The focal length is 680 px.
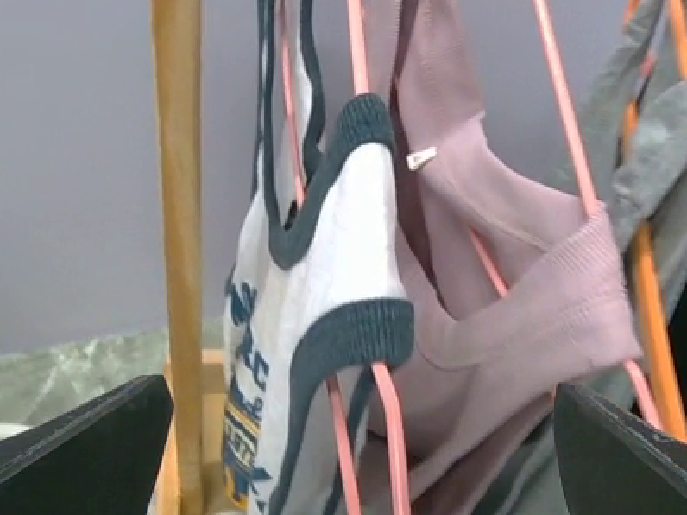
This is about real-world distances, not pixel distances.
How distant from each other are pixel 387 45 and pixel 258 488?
22.6 cm

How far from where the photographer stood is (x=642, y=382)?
0.207 meters

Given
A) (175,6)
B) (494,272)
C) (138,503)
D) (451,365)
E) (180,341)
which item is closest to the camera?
(138,503)

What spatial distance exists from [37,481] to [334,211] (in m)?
0.111

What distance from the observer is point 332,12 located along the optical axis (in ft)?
1.723

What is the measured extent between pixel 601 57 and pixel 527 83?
0.263ft

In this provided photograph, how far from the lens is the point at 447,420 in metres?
0.320

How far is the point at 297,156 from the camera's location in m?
0.328

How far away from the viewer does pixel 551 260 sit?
8.91 inches

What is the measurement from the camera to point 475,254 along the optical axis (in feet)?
0.976

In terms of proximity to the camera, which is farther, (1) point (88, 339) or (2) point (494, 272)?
(1) point (88, 339)

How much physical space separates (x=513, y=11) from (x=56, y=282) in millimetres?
458

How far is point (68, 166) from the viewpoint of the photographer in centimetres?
53.5

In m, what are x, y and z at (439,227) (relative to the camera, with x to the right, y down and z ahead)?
(0.045, -0.014, 0.317)

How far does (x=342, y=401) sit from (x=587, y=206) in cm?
10.4

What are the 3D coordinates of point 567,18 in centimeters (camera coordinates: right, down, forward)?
(19.9, -21.1, 60.5)

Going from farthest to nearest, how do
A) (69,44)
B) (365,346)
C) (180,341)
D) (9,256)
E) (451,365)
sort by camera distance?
(9,256) → (69,44) → (180,341) → (451,365) → (365,346)

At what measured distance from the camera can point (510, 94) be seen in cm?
64.5

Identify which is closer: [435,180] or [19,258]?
[435,180]

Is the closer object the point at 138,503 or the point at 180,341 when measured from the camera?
the point at 138,503

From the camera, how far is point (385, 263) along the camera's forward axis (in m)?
0.172

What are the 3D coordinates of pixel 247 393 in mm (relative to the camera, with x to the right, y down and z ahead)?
(-56, 80, 397)

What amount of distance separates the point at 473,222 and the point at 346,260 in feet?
0.372
